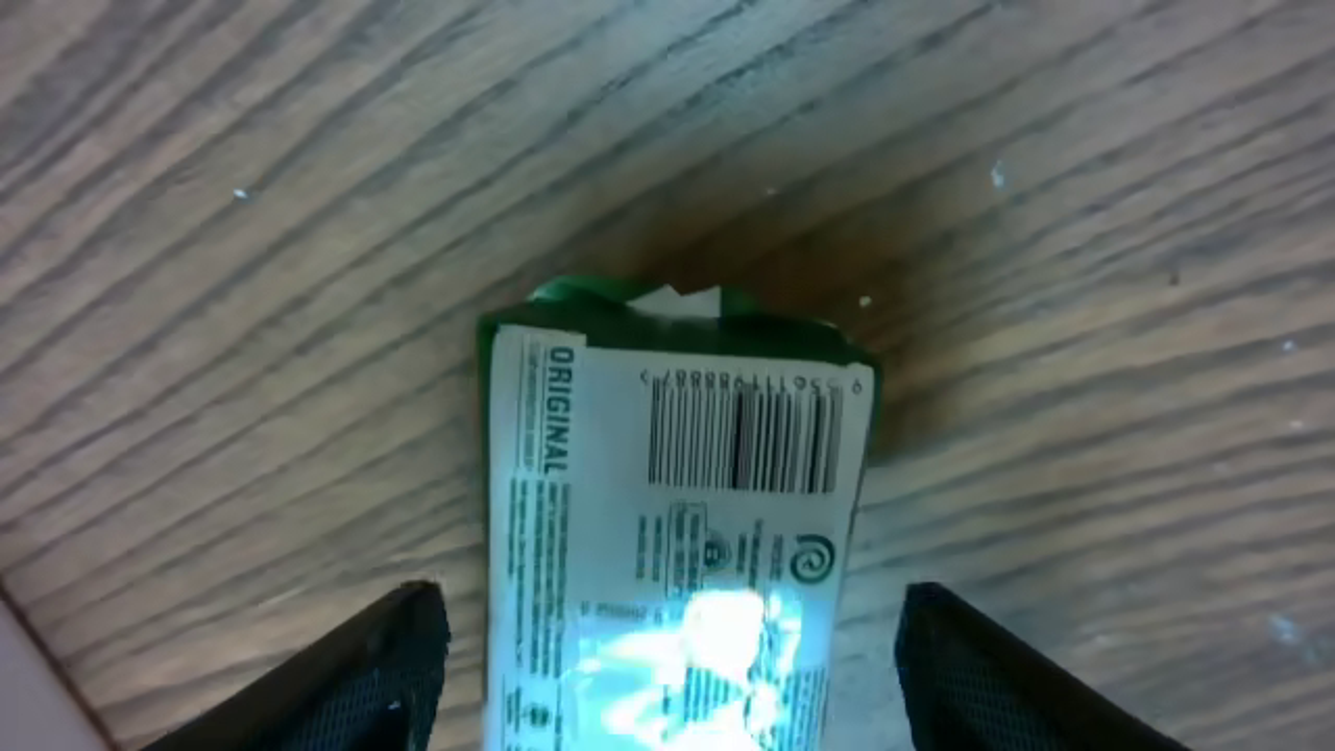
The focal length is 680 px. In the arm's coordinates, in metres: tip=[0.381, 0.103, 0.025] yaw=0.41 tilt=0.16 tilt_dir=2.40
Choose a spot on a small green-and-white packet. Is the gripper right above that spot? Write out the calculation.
Small green-and-white packet: at (668, 530)
Going straight down, the gripper lands at: (660, 621)
Offset right in the image ≈ 0.001 m
Offset up in the image ≈ 0.016 m
Image right, in the arm's axes = (cos(yaw), sin(yaw)) = (cos(0.41), sin(0.41)) = (0.917, 0.399)
Image up, in the arm's axes = (-sin(yaw), cos(yaw)) = (-0.399, 0.917)
Move = offset right · image right + offset up · image up = 0.001 · (0.917, 0.399) + 0.016 · (-0.399, 0.917) = (-0.005, 0.015) m
Goal = tip + move = (0.381, 0.103) + (-0.005, 0.015) = (0.376, 0.118) m
Length of the move = √((-0.005)² + 0.015²) = 0.016 m
Lined up (within 0.02 m)? 0.016 < 0.02, so yes
